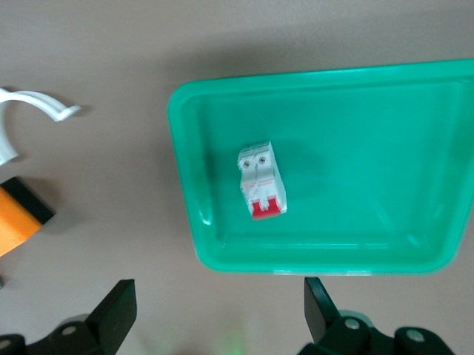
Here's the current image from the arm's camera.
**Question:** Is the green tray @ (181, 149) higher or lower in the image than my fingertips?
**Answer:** higher

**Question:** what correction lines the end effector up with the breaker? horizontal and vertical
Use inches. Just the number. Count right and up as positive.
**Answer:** 1.4, 1.6

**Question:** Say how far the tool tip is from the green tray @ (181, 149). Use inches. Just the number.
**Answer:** 7.8

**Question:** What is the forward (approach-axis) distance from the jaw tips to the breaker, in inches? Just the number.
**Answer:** 5.4

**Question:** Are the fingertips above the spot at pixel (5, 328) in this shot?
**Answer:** yes

